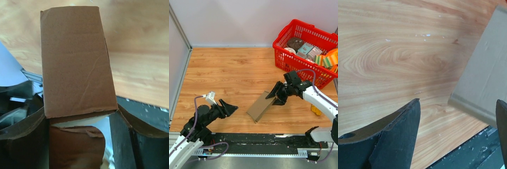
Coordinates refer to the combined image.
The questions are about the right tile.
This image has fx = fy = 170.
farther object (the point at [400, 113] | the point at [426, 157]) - the point at [426, 157]
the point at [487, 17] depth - 45 cm
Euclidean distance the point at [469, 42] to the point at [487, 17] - 13 cm
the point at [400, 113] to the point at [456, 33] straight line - 29 cm
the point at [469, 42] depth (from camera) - 38 cm
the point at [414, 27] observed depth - 29 cm
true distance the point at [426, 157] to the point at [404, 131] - 19 cm
